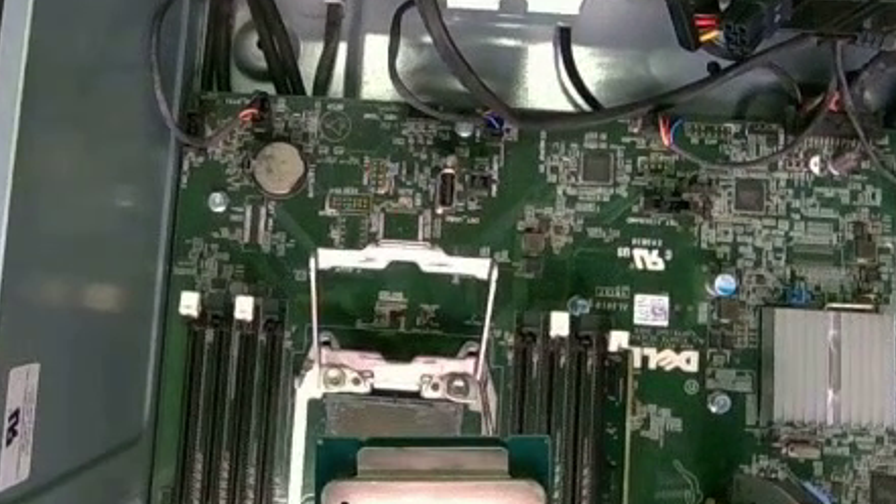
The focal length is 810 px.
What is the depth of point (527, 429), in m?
0.298
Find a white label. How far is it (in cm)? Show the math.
Location: (21, 397)
Edge pixels: (13, 486), (25, 364)
Size in the image = sqrt((25 - 13)**2 + (486 - 364)**2) = 123 px
Real size ~ 3.1 cm
Distance from the camera = focal length * real size / size in the image = 810 * 3.1 / 123 = 20.4 cm
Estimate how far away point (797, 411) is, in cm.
28.5
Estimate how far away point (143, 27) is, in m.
0.276
